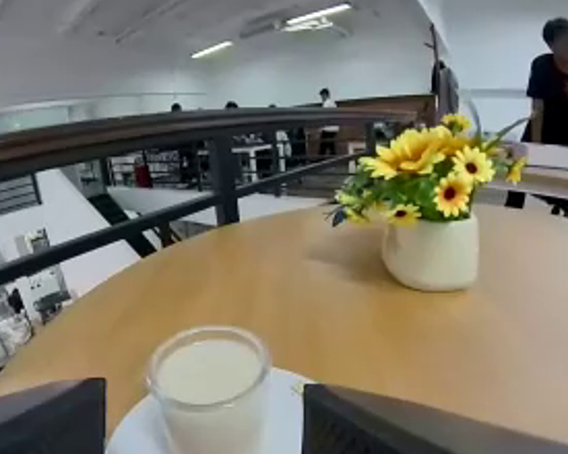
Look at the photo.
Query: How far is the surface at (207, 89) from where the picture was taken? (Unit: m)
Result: I'd estimate 6.74 m.
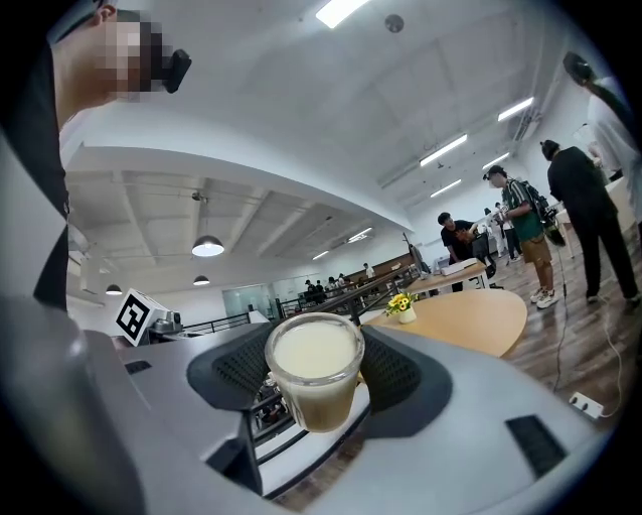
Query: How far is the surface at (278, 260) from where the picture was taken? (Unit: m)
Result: I'd estimate 7.75 m.
